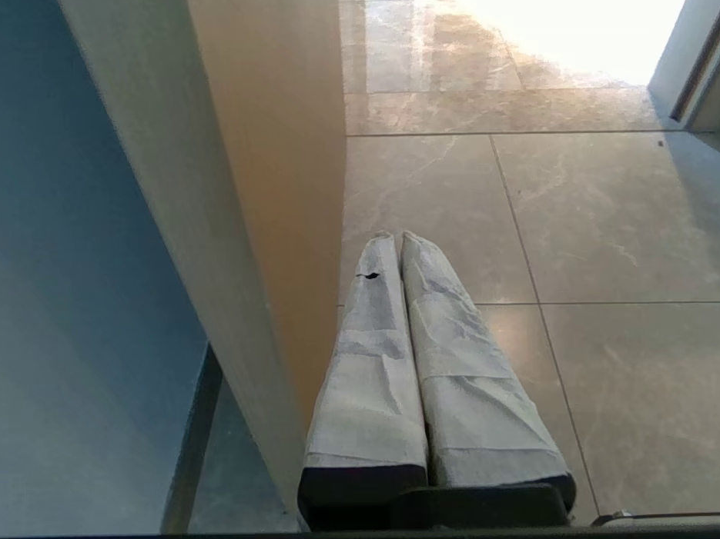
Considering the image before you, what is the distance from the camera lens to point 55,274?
0.459 meters

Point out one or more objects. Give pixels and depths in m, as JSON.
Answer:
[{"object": "brown door", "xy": [262, 182], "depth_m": 0.356}]

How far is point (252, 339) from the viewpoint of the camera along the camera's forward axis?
1.299 ft

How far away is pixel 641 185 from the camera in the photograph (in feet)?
4.057

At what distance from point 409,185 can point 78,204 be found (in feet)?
2.860

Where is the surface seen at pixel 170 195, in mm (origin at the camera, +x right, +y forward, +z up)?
(-113, 296, 44)

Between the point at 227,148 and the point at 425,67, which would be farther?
the point at 425,67

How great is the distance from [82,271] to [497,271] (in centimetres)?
79.0

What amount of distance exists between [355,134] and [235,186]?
3.872 feet

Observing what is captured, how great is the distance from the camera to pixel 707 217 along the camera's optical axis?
1.147 metres

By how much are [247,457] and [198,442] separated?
0.081 metres

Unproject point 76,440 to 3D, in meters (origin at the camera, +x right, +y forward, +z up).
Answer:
(-0.278, 0.483, -0.168)

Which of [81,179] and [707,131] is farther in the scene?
[707,131]

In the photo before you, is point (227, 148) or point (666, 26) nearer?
point (227, 148)

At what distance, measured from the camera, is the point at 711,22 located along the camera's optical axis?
1259 millimetres

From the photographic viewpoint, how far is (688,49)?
135.0 centimetres

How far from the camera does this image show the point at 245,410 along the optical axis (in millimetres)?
482

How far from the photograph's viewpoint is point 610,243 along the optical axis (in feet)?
3.609
